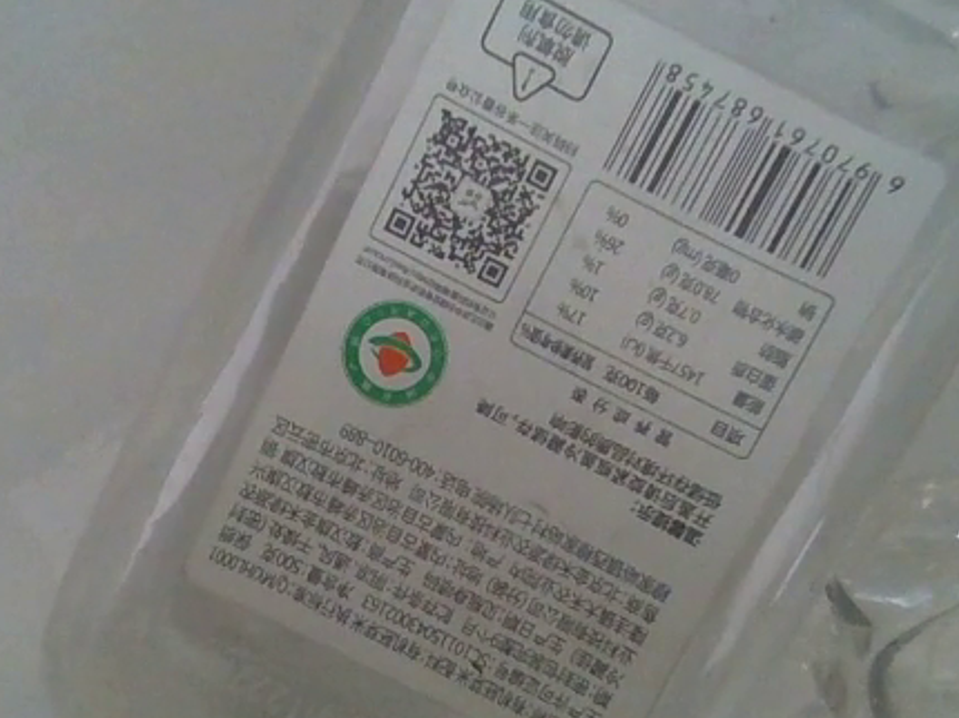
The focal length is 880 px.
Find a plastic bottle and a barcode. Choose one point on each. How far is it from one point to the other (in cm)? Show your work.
Plastic bottle: at (627, 246), depth ≈ 10.3 cm
Barcode: at (766, 183), depth ≈ 10.1 cm
Gap in the image plane ≈ 1.7 cm
Depth gap = 10.3 - 10.1 = 0.2 cm
Straight-line distance = √(gap in the image plane² + depth gap²) = √(1.7² + 0.2²) = 1.7 cm
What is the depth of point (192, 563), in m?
0.109
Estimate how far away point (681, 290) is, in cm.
10.3
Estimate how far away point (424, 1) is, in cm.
10.0
